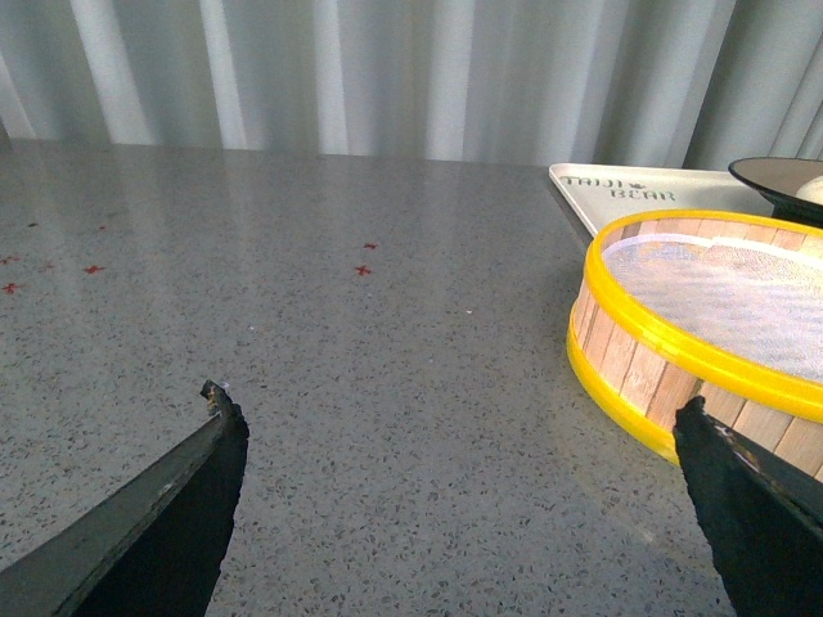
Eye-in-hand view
Operator: How far past the fingertips, in the pointing direction, is the steamer basket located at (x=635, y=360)?
Robot: 12.9 centimeters
